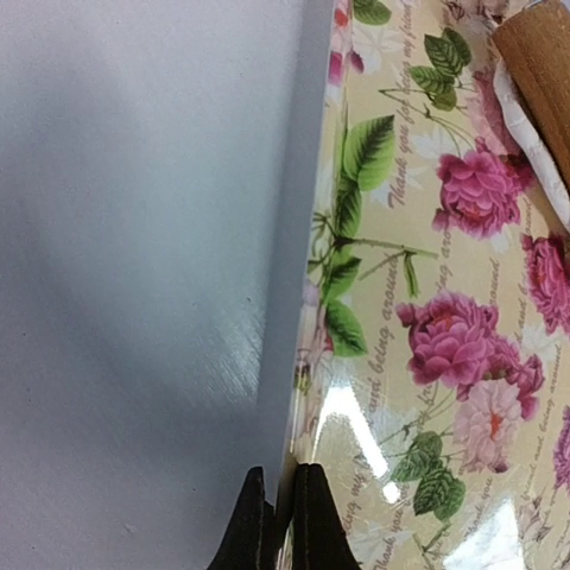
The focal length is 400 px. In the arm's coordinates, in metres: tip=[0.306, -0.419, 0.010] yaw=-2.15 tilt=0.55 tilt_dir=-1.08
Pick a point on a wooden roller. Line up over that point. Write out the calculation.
Wooden roller: at (557, 74)
Spot straight below the gripper: (277, 469)
Error right in the picture ≈ 0.083 m
Error up in the picture ≈ 0.114 m
Picture right, in the arm's axes = (cos(yaw), sin(yaw)) = (cos(-2.15), sin(-2.15)) = (-0.547, -0.837)
Picture up, in the arm's axes = (-sin(yaw), cos(yaw)) = (0.837, -0.547)
Move = error right · picture right + error up · picture up = 0.083 · (-0.547, -0.837) + 0.114 · (0.837, -0.547) = (0.050, -0.132) m
Goal = tip + move = (0.306, -0.419) + (0.050, -0.132) = (0.356, -0.551) m
Length of the move = √(0.050² + (-0.132)²) = 0.141 m
Lined up before the move (within 0.02 m)? 0.141 ≥ 0.02, so no
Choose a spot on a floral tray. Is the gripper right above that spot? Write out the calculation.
Floral tray: at (482, 415)
Spot straight below the gripper: (277, 469)
Error right in the picture ≈ 0.067 m
Error up in the picture ≈ 0.008 m
Picture right, in the arm's axes = (cos(yaw), sin(yaw)) = (cos(-2.15), sin(-2.15)) = (-0.547, -0.837)
Picture up, in the arm's axes = (-sin(yaw), cos(yaw)) = (0.837, -0.547)
Move = error right · picture right + error up · picture up = 0.067 · (-0.547, -0.837) + 0.008 · (0.837, -0.547) = (-0.030, -0.060) m
Goal = tip + move = (0.306, -0.419) + (-0.030, -0.060) = (0.276, -0.479) m
Length of the move = √((-0.030)² + (-0.060)²) = 0.067 m
Lined up (within 0.02 m)? 0.067 ≥ 0.02, so no
